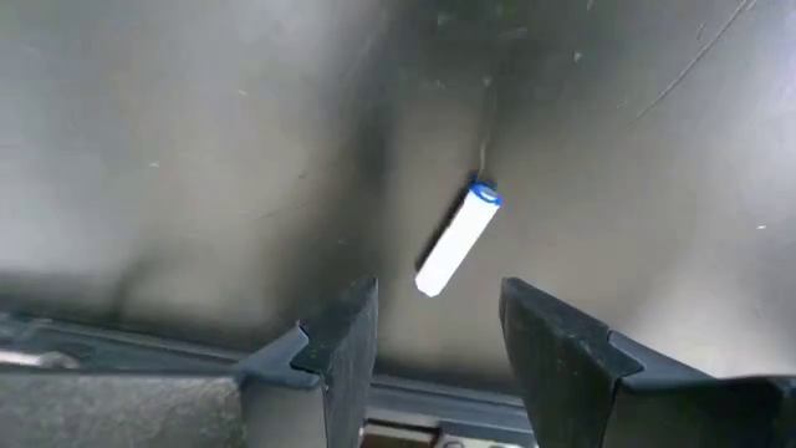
* **the white battery located at (481,203) left/right of gripper:** Right.
* **the white battery located at (481,203) ahead of fingertips along the tool axis:** 1.3 inches.
* **the white battery located at (481,203) offset above or below gripper aim (wrist camera):** Up by 0.6 inches.
